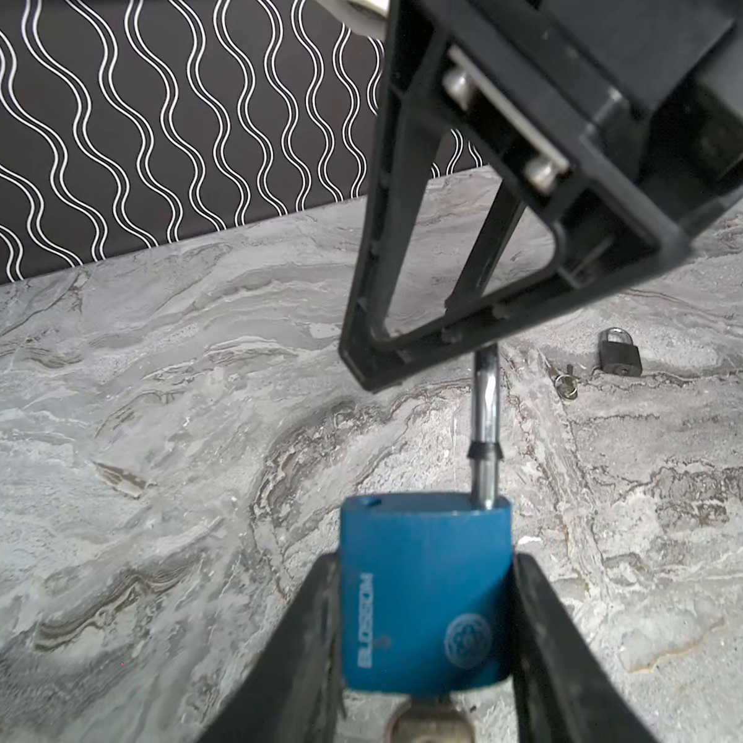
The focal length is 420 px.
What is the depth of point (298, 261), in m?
0.473
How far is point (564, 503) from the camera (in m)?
0.287
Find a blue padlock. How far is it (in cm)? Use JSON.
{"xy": [422, 548], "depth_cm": 8.4}
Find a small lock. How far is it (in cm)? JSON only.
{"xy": [620, 362], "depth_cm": 36.0}
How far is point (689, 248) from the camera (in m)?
0.065
